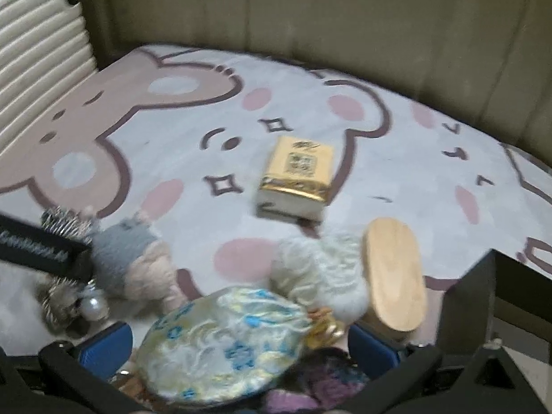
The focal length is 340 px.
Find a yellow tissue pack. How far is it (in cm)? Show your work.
Pixel: (296, 178)
Endpoints: (262, 174), (330, 184)
Size in the image = sqrt((330 - 262)**2 + (184 - 174)**2) = 69 px
Physical size ~ 5.7 cm
Distance from the camera = focal length * physical size / size in the image = 340 * 5.7 / 69 = 28.1 cm
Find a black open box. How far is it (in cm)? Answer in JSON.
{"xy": [527, 317], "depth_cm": 20.5}
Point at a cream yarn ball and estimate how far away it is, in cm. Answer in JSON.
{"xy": [321, 272], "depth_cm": 20.7}
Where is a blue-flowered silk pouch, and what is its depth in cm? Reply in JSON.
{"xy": [222, 348], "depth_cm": 16.7}
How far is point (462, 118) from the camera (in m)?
0.37
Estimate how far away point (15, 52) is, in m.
0.31
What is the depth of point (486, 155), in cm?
33.0
